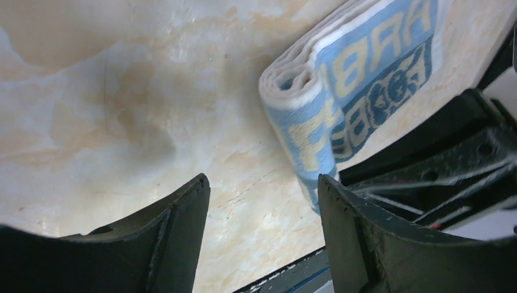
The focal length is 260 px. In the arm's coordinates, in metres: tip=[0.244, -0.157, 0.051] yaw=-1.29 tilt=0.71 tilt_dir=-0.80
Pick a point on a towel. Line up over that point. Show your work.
Towel: pixel (356, 67)
Going straight down, the gripper lands at: (222, 147)
Gap right in the picture ≈ 0.113 m
Gap up in the picture ≈ 0.040 m
Picture right, in the arm's axes = (cos(yaw), sin(yaw)) = (cos(-1.29), sin(-1.29)) = (0.277, -0.961)
Picture up, in the arm's axes = (-sin(yaw), cos(yaw)) = (0.961, 0.277)
Move = gap right × picture right + gap up × picture up = 0.113 × (0.277, -0.961) + 0.040 × (0.961, 0.277) = (0.070, -0.098) m
New position = tip + move = (0.244, -0.157) + (0.070, -0.098) = (0.314, -0.255) m
Length of the move = √(0.070² + (-0.098)²) = 0.120 m
Lined up before moving (within 0.02 m)? 0.120 ≥ 0.02, so no
